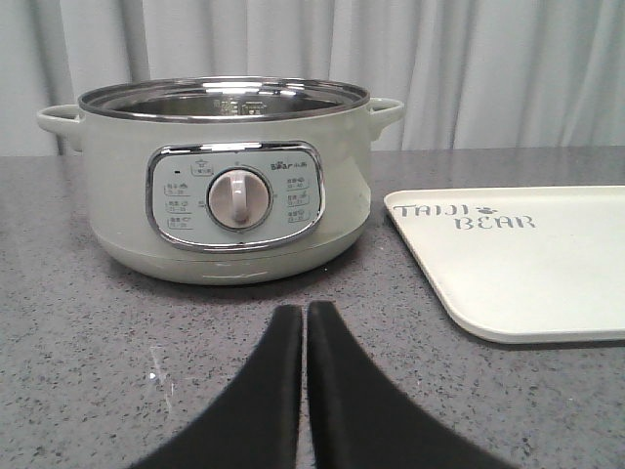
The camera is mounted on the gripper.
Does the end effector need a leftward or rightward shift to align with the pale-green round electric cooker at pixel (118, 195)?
left
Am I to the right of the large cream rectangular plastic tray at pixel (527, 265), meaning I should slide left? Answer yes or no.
no
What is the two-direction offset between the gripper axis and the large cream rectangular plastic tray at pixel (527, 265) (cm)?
18.9 cm right; 11.4 cm down
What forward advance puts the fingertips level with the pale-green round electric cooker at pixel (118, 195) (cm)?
approximately 22.1 cm
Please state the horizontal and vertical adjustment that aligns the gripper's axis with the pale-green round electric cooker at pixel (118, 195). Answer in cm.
12.4 cm left; 4.2 cm down
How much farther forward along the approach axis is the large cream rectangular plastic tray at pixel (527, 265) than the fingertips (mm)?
approximately 250 mm
